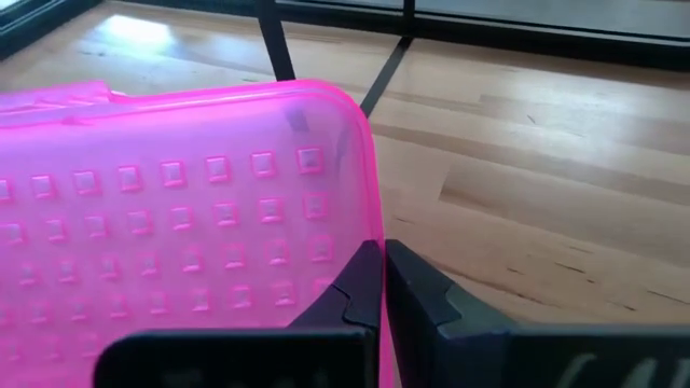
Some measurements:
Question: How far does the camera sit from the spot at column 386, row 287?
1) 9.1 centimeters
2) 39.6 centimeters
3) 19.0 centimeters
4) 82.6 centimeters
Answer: 1

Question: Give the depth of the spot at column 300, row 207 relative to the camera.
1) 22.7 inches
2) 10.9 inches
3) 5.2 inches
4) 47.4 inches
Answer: 3

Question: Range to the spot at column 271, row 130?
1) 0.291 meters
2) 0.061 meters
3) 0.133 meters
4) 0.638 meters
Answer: 3

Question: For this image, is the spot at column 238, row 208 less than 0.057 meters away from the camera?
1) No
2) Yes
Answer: 1

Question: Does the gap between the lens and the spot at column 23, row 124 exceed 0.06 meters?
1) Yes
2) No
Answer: 1

